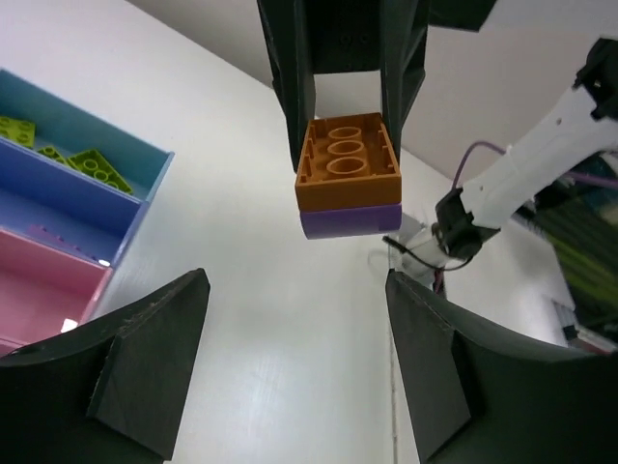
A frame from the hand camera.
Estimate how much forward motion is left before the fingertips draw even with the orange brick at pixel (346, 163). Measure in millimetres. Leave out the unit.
20
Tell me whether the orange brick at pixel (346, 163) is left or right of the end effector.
right
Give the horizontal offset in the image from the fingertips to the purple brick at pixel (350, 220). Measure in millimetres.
18 to the right
